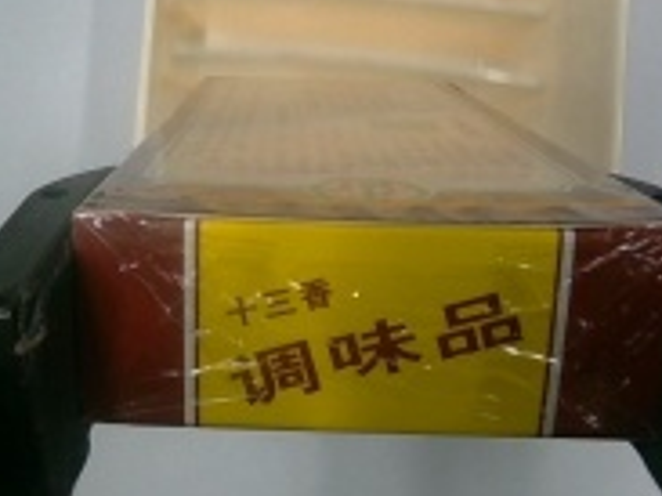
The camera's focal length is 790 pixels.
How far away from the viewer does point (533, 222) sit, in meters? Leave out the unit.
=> 0.077
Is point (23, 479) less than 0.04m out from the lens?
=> No
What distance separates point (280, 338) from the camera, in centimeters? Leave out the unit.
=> 7.8
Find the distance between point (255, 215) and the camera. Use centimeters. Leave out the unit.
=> 7.5
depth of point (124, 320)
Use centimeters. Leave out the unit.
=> 7.8
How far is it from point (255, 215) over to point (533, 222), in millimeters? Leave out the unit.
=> 27
